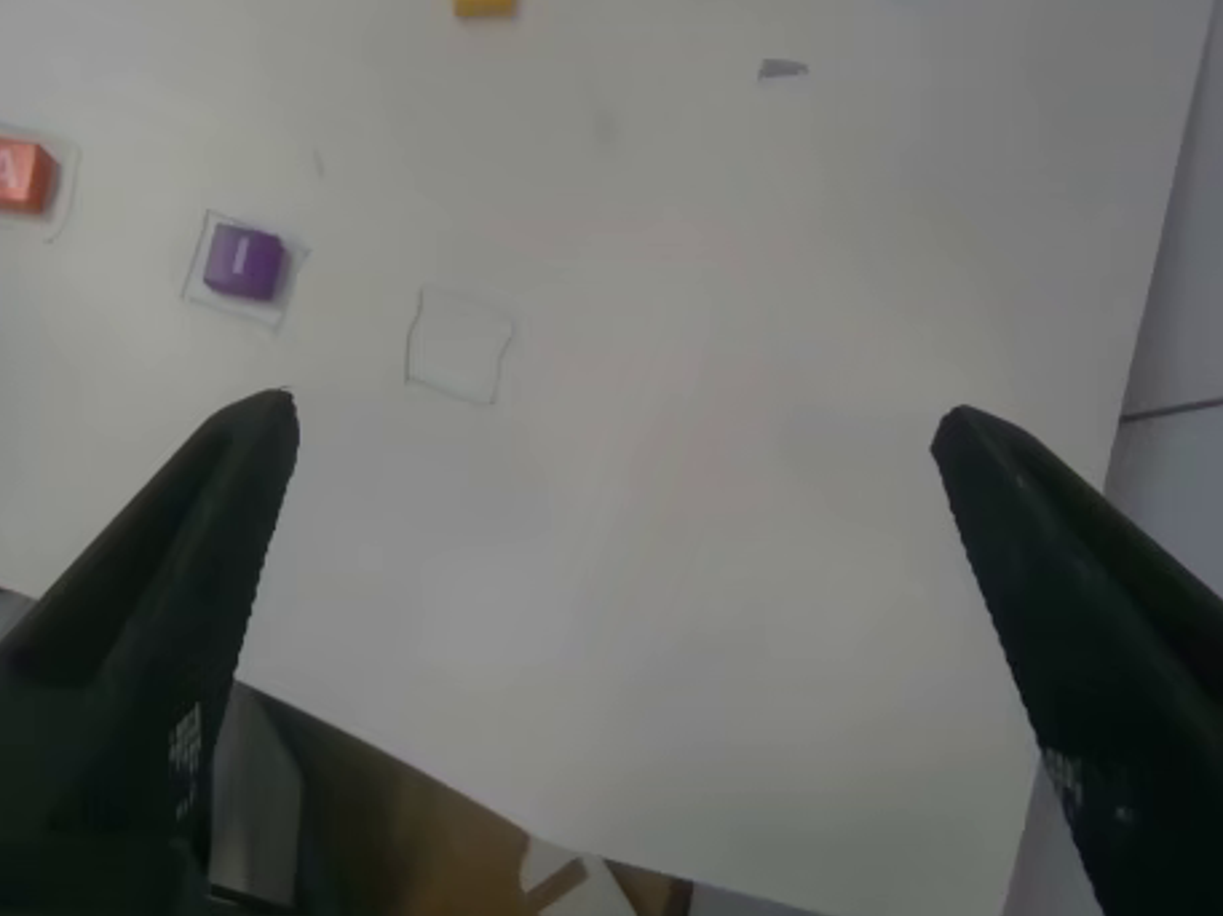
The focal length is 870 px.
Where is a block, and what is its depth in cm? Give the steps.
Location: (9, 164)
Endpoints: (4, 211), (15, 139)
Size in the image = √((15 - 4)² + (211 - 139)²) = 73 px
Actual size ≈ 3.3 cm
Depth = focal length · actual size / size in the image = 870 · 3.3 / 73 = 39.3 cm
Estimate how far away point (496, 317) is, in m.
0.442
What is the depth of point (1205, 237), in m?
0.479
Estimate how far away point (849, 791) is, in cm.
44.9
